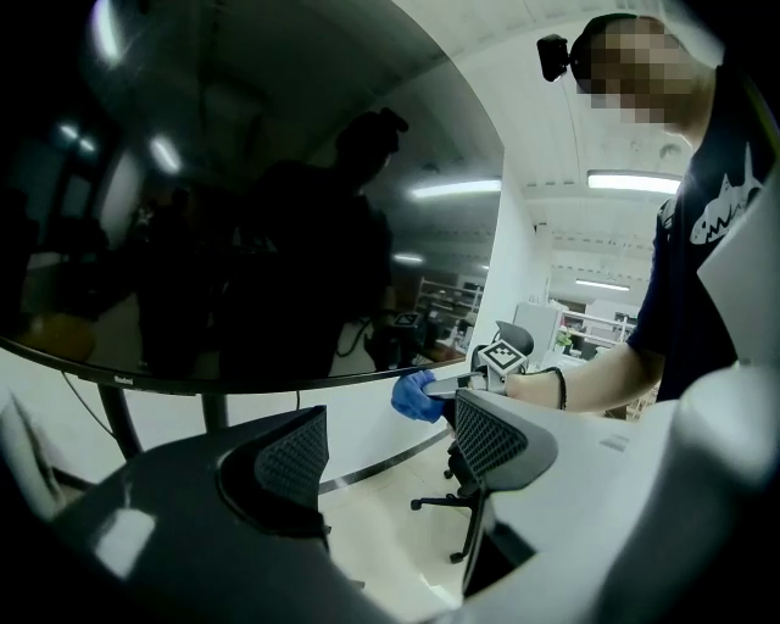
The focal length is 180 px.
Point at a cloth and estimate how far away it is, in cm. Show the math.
Pixel: (418, 395)
Endpoints: (407, 375), (425, 421)
Size in pixels = sqrt((425 - 407)**2 + (421 - 375)**2) = 49 px
Actual size ~ 8.2 cm
Depth = focal length * actual size / size in pixels = 180 * 8.2 / 49 = 30.1 cm
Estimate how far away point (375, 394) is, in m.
0.84
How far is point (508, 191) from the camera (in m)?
1.48
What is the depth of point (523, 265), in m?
2.04
